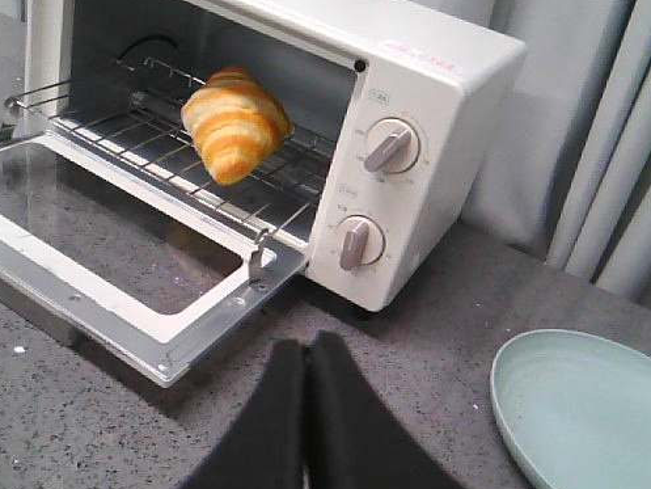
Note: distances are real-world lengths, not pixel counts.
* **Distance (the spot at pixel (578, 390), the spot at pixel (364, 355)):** 6.5 in.
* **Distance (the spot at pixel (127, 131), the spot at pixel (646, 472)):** 19.1 in.
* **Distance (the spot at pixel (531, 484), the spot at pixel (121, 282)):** 11.9 in.
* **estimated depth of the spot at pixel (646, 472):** 17.3 in.
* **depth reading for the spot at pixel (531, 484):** 16.1 in.
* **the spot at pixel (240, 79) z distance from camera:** 19.8 in.
